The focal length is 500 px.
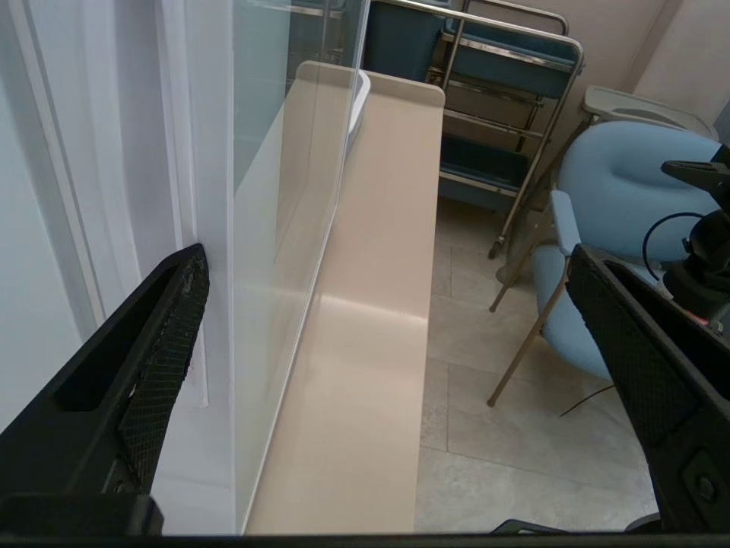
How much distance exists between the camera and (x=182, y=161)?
121 millimetres

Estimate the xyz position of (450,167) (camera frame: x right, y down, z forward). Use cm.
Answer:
(34.7, -43.7, 202.0)

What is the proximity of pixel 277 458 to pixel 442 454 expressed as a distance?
111.1cm

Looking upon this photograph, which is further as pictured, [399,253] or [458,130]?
[458,130]

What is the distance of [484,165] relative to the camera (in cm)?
205.3

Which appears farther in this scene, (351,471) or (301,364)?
(301,364)

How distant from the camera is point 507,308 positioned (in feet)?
6.119

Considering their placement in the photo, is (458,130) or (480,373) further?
(458,130)

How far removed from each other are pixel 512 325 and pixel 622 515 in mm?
678

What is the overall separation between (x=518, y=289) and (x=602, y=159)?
0.678m

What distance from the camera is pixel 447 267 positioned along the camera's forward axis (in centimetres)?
196.3

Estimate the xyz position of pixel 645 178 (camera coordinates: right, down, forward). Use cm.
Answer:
(80.2, -27.4, 142.7)

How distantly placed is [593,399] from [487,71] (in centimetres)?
116.3

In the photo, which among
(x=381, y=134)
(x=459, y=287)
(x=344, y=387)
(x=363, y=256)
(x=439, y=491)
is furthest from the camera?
(x=459, y=287)

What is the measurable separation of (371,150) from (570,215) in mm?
749

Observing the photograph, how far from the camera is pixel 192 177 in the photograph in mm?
123

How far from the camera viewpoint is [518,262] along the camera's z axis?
1825 millimetres

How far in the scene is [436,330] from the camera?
1.685m

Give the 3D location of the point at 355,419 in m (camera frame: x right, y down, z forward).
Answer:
(-0.008, 0.114, 0.383)

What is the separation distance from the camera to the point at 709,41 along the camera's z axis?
5.634 ft

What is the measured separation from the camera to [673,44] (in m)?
1.756

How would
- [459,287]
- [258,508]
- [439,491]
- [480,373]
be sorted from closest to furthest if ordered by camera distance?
[258,508] < [439,491] < [480,373] < [459,287]

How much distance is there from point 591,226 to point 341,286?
1.208m
